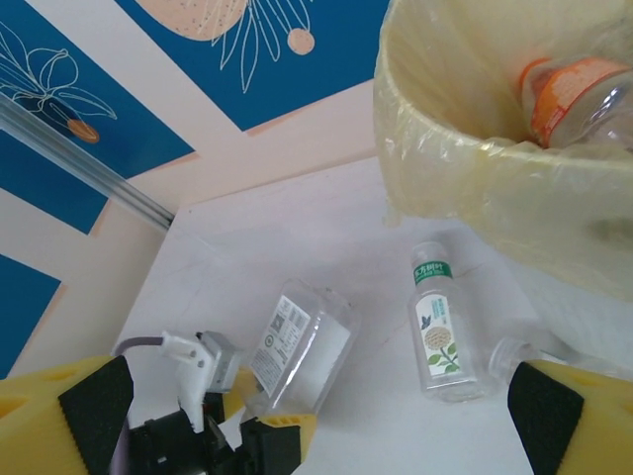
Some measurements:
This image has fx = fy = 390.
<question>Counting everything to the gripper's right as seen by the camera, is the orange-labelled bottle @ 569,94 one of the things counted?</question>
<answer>Yes</answer>
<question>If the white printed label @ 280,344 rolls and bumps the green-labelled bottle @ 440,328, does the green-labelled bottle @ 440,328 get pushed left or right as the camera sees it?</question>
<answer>Right</answer>
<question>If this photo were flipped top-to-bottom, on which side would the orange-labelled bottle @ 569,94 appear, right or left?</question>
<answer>Right</answer>
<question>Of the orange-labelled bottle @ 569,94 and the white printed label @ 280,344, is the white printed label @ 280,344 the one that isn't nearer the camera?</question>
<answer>Yes</answer>
